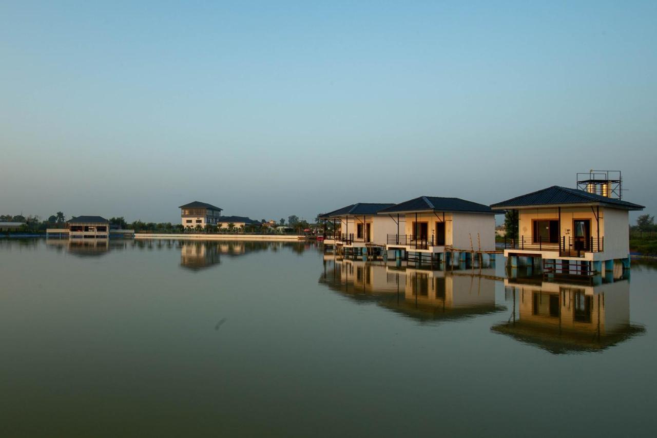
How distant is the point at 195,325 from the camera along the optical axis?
8781 millimetres

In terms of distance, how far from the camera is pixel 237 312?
10055mm

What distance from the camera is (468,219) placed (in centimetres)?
2355

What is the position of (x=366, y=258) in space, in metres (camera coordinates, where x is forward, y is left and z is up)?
(27.36, -2.28, -2.36)

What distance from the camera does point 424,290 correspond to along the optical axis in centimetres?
1343

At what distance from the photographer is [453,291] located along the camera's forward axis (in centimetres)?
1338

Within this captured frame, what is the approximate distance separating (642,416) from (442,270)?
14.8 metres

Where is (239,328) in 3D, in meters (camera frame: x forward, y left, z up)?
(8.55, 1.68, -2.06)

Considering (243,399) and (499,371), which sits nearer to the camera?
(243,399)

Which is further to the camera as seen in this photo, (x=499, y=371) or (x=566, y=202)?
(x=566, y=202)

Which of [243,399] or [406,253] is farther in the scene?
[406,253]

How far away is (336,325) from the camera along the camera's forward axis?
8.82m

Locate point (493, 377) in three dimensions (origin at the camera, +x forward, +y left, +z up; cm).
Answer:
(588, -213, -205)

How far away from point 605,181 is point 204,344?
22228 millimetres

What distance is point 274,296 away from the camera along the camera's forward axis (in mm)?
12445

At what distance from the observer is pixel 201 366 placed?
634 cm

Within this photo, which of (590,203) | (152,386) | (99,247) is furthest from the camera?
(99,247)

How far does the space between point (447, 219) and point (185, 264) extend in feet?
43.6

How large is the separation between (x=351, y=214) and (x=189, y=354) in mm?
23028

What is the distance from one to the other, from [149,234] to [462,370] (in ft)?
210

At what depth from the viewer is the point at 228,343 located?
24.5ft

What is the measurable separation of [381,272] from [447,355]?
12066mm

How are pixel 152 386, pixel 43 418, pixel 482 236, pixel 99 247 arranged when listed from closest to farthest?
pixel 43 418, pixel 152 386, pixel 482 236, pixel 99 247
